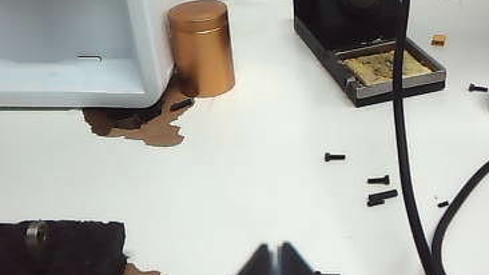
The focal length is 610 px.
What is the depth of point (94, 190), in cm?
38.3
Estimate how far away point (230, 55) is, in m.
0.477
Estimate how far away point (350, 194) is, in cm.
36.2
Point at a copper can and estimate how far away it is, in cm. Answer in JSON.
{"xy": [201, 47], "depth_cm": 45.8}
